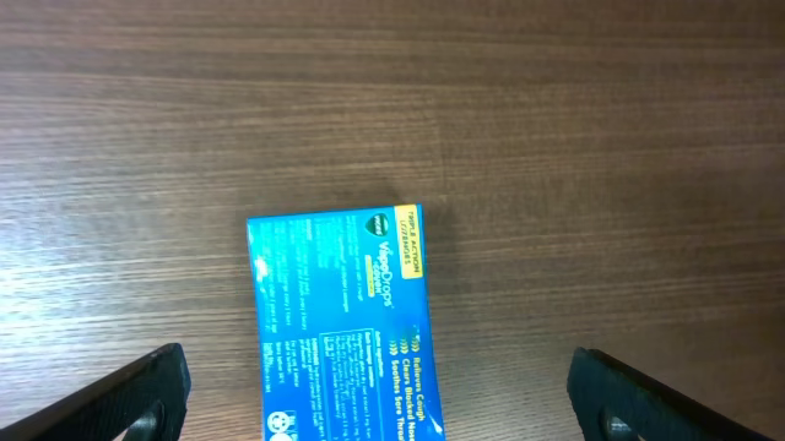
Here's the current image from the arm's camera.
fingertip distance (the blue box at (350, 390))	98 millimeters
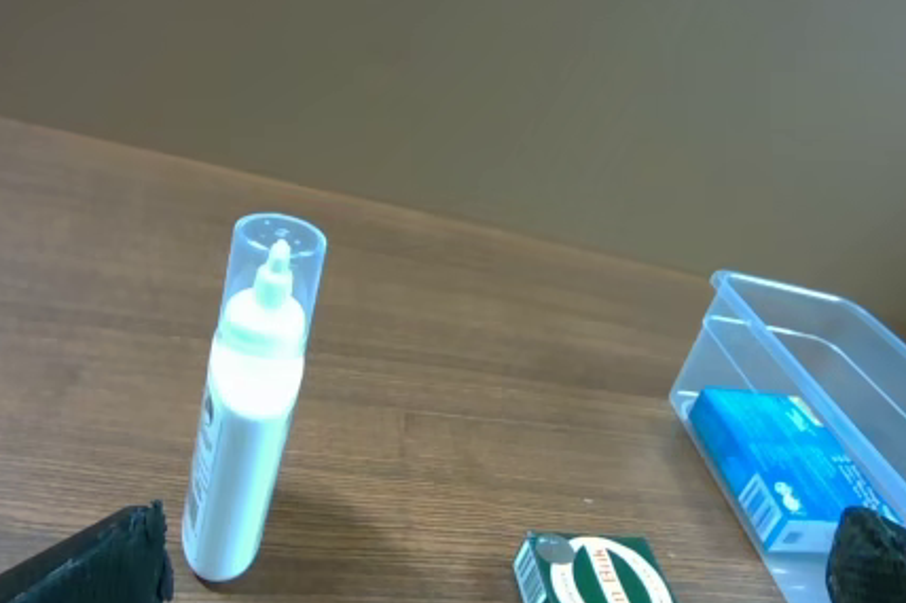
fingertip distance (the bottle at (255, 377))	146 millimeters
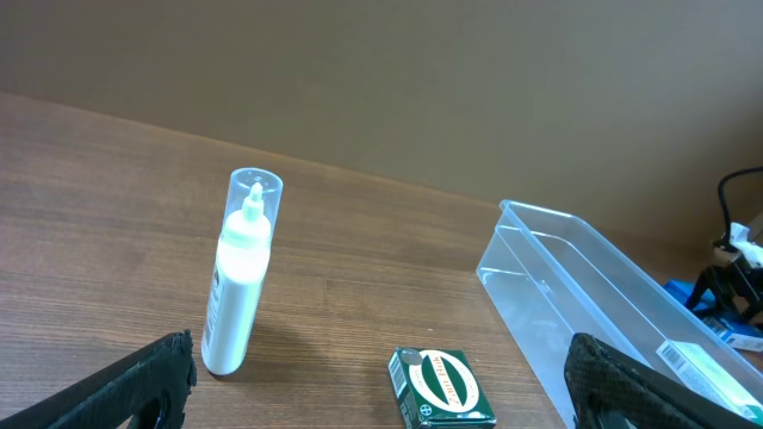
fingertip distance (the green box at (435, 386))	210 millimeters
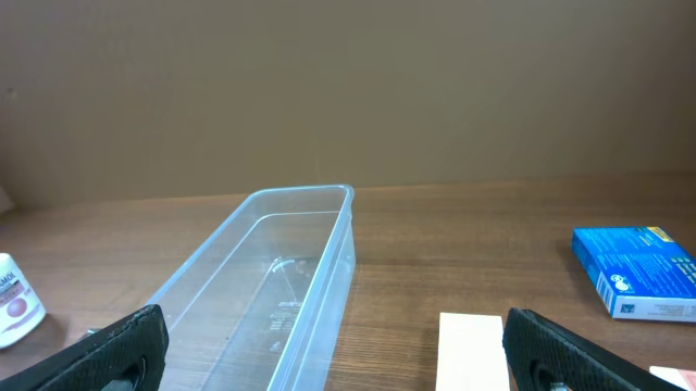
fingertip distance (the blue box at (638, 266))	354 millimeters
